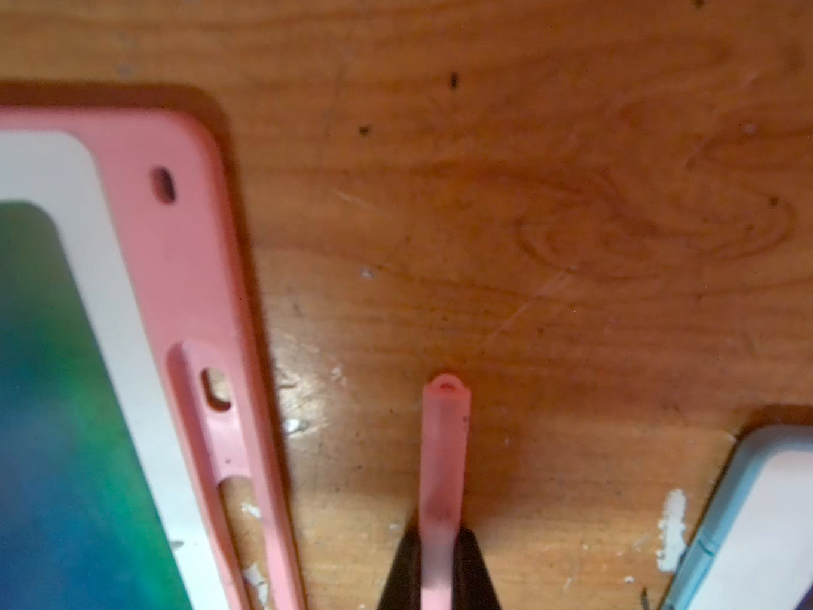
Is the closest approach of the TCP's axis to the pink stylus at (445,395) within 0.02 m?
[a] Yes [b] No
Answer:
b
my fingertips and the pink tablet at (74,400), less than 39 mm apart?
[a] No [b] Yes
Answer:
a
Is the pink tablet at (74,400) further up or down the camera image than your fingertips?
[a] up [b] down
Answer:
a
